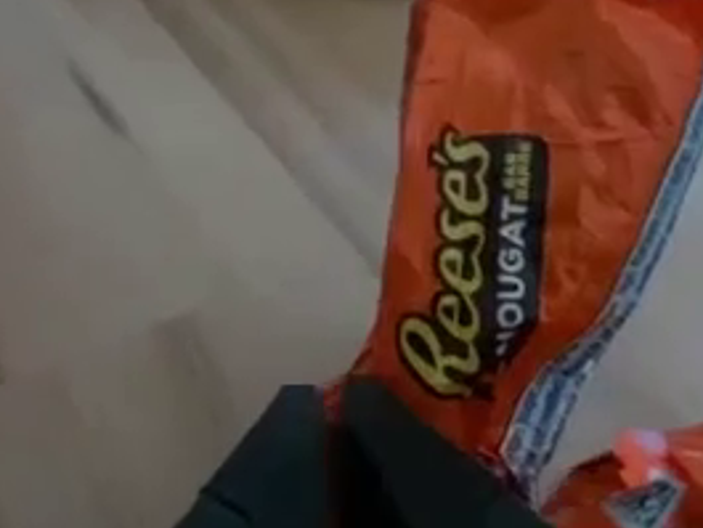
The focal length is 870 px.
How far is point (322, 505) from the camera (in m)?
0.073
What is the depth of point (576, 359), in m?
0.097
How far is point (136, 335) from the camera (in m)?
0.123
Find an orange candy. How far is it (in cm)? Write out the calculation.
Pixel: (521, 226)
Edges: (399, 138), (658, 261)
Size in the image = sqrt((658 - 399)^2 + (261 - 138)^2) = 287 px
True size: about 3.2 cm
Depth = focal length * true size / size in the image = 870 * 3.2 / 287 = 9.7 cm
